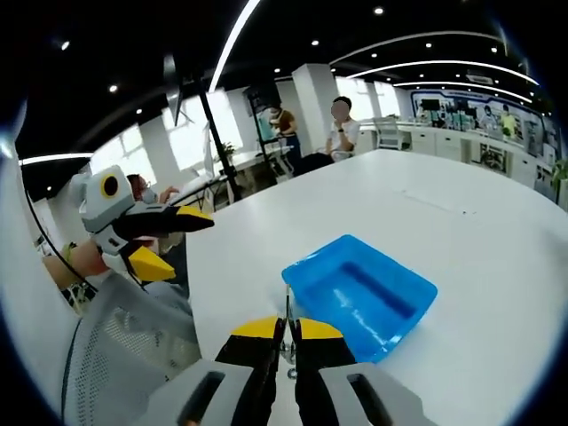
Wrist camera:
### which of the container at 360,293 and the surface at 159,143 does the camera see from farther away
surface at 159,143

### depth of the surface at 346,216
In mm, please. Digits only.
428

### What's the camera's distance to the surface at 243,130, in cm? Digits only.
390.9

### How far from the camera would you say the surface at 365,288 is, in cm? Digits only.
24.0

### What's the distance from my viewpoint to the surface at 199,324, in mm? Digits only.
249

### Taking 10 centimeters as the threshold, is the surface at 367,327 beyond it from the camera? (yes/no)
Yes.

